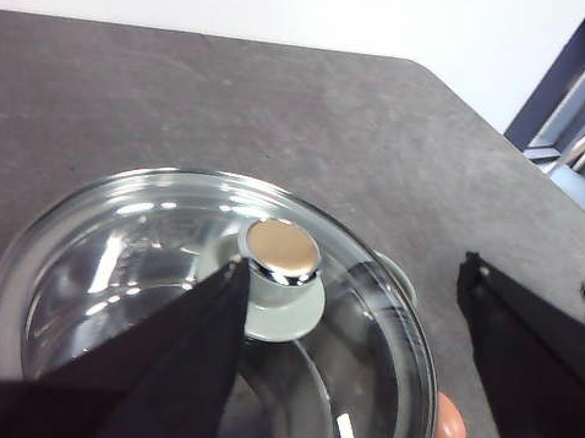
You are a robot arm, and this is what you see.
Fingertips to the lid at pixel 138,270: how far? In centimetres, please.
26.7 centimeters

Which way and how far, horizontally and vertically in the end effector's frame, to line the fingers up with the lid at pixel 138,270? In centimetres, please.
13.9 centimeters left and 11.9 centimeters down

